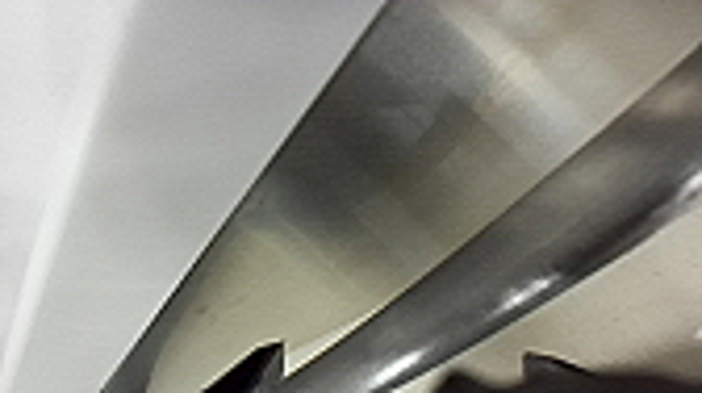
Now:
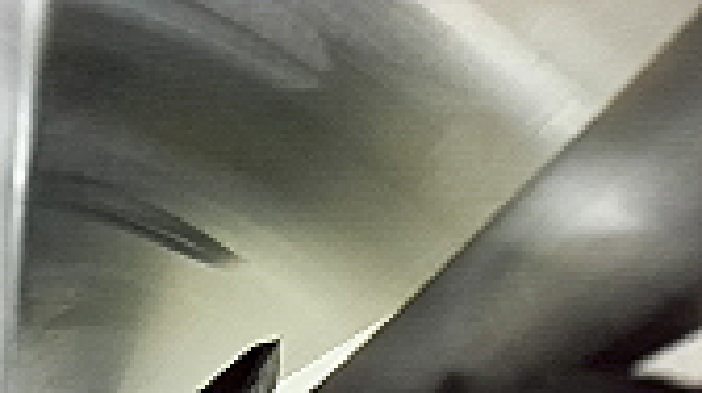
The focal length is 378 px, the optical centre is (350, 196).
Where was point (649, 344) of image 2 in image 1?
on the gripper
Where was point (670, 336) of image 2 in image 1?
on the gripper
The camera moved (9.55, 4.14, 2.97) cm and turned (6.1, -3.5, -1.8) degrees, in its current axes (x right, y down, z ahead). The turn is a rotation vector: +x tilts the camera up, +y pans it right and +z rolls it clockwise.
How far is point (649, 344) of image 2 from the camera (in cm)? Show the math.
Match in image 1: it moves with the camera, so can't triangulate
Estimated depth ~ 8.7 cm
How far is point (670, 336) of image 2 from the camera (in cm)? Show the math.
Match in image 1: it moves with the camera, so can't triangulate
Estimated depth ~ 8.7 cm
